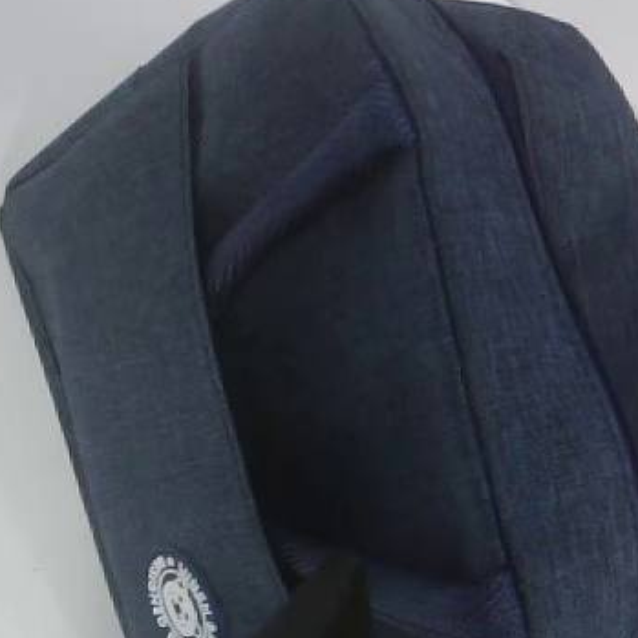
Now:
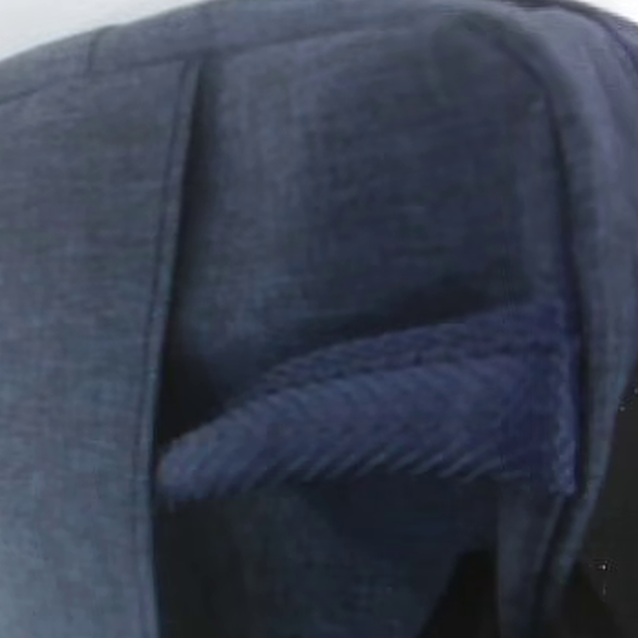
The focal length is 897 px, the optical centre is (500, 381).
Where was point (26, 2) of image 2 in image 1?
hidden
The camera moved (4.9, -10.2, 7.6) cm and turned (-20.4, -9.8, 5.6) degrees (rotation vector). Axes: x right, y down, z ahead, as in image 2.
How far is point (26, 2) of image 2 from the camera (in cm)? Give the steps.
Same point in image 1: hidden, so can't triangulate
Depth ≈ 24.9 cm
